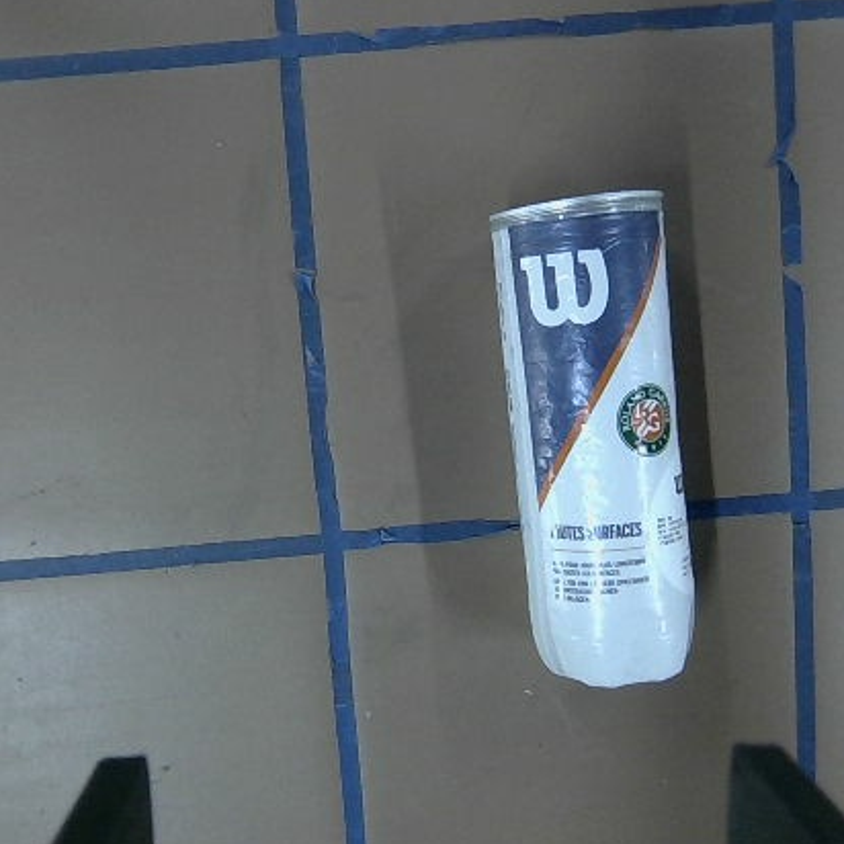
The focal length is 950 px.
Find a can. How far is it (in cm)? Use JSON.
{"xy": [578, 261], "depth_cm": 39.5}
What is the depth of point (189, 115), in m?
0.451
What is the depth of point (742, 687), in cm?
48.8
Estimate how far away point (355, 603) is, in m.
0.477
